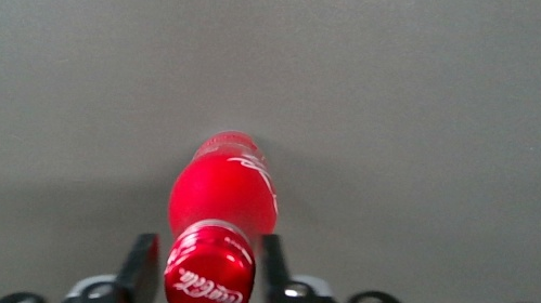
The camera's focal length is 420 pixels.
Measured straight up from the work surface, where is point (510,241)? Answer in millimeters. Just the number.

0

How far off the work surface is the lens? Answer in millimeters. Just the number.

301

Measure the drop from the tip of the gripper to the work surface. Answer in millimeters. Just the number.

149

